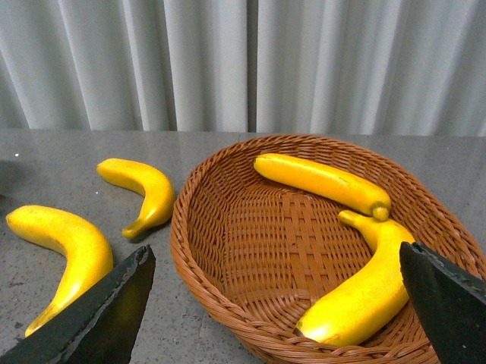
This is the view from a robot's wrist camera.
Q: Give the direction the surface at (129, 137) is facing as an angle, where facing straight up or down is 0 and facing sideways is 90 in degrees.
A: 0
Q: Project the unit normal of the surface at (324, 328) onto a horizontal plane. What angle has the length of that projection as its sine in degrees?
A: 10
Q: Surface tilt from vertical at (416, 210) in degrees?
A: 19
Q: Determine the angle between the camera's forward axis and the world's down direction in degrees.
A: 61
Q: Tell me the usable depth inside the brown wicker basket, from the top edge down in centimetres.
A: 6
